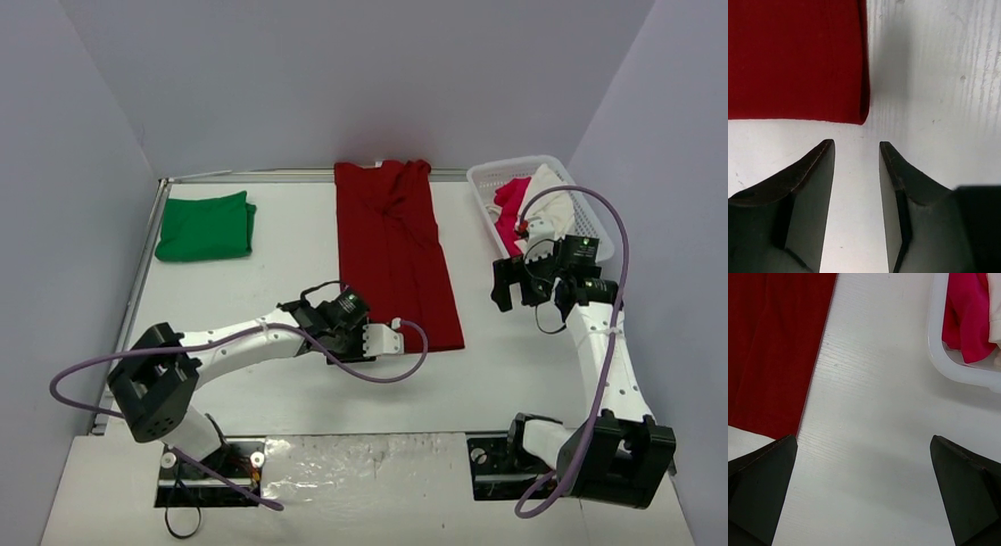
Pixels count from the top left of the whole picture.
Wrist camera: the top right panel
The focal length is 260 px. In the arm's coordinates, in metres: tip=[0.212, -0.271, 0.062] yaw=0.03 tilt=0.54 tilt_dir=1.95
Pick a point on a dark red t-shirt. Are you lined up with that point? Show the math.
Dark red t-shirt: pixel (755, 31)
Going straight down, the gripper lands at: (871, 117)
Error right in the image ≈ -0.079 m
Error up in the image ≈ 0.059 m
Image right, in the arm's axes = (cos(yaw), sin(yaw)) = (cos(0.03), sin(0.03)) = (1.000, 0.030)
Image up, in the arm's axes = (-sin(yaw), cos(yaw)) = (-0.030, 1.000)
Move = error right × image right + error up × image up = -0.079 × (1.000, 0.030) + 0.059 × (-0.030, 1.000) = (-0.081, 0.057) m
Target = tip + move = (0.212, -0.271) + (-0.081, 0.057) = (0.131, -0.214) m
Distance to move = √((-0.081)² + 0.057²) = 0.099 m
Lined up (within 0.02 m)? 0.099 ≥ 0.02, so no
